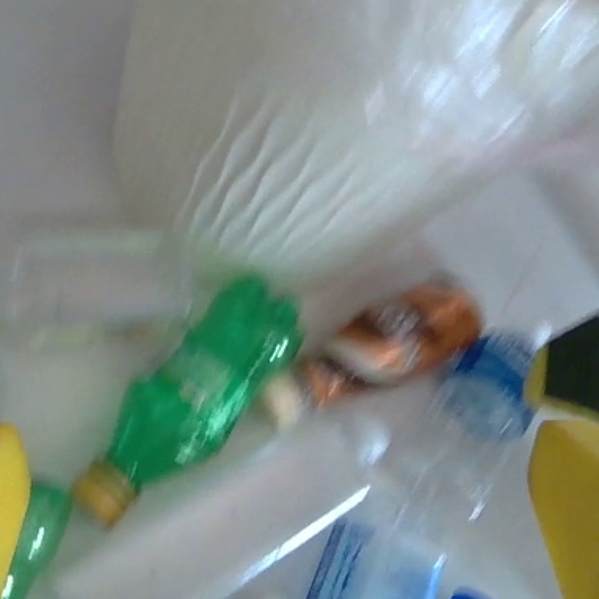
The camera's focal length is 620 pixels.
Turn this picture through a full turn: is the loose bag near (518, 22) then on the right or left of it?

right

Should someone behind the camera, looking the same way, grab the loose bag near (518, 22) with their right or left hand if they want to reach across their body?

left

